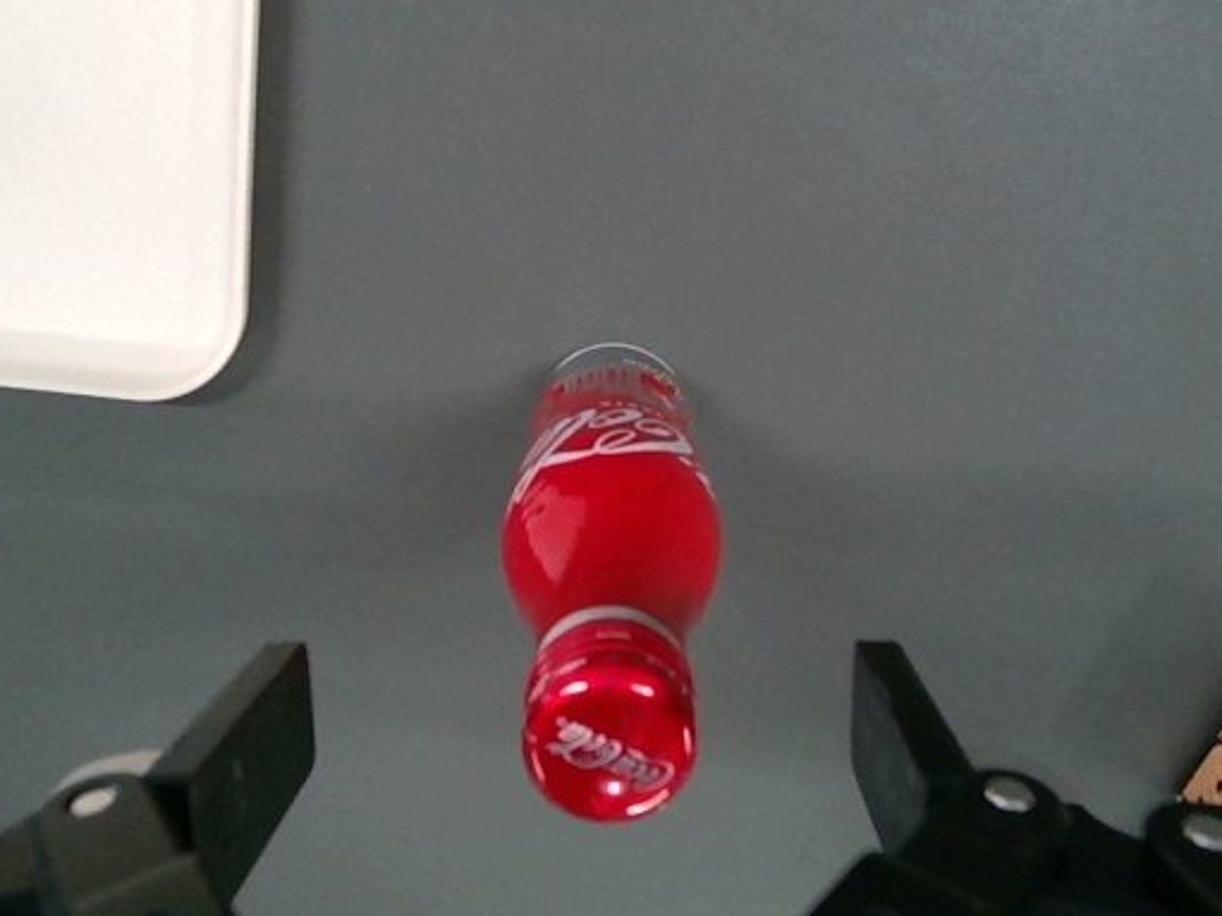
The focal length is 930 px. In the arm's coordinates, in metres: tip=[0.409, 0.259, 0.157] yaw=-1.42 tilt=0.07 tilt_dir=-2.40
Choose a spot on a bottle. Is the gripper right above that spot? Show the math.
Bottle: at (611, 532)
Going straight down, the gripper lands at: (572, 659)
Offset right in the picture ~ 0.007 m
Offset up in the picture ~ 0.009 m
Picture right, in the arm's axes = (cos(yaw), sin(yaw)) = (cos(-1.42), sin(-1.42)) = (0.150, -0.989)
Picture up, in the arm's axes = (-sin(yaw), cos(yaw)) = (0.989, 0.150)
Move = offset right * picture right + offset up * picture up = 0.007 * (0.150, -0.989) + 0.009 * (0.989, 0.150) = (0.010, -0.006) m
Target = tip + move = (0.409, 0.259) + (0.010, -0.006) = (0.419, 0.253) m
Distance to move = sqrt(0.010**2 + (-0.006)**2) = 0.012 m
Lined up (within 0.02 m)? 0.012 < 0.02, so yes
